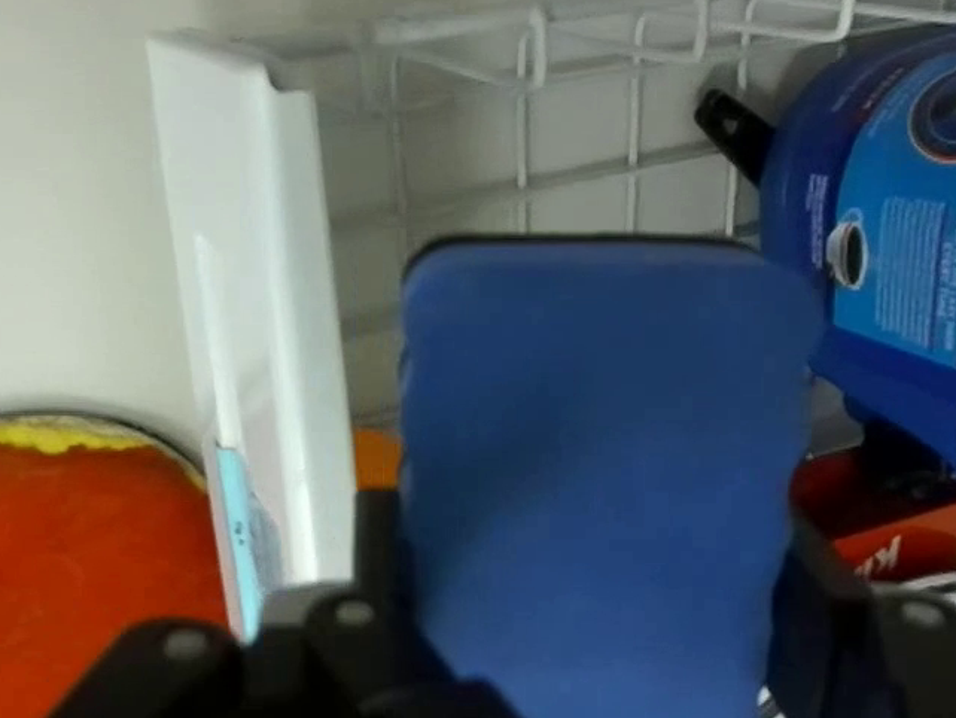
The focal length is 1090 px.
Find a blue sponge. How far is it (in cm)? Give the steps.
Pixel: (606, 352)
Edge pixels: (403, 514), (788, 521)
Apparent span = √((788 − 403)² + (521 − 514)²) = 385 px
Real span ≈ 5.2 cm
Distance from the camera = focal length × real span / apparent span = 1090 × 5.2 / 385 = 14.7 cm
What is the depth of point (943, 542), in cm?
49.3
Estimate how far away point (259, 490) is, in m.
0.26
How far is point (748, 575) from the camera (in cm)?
14.7
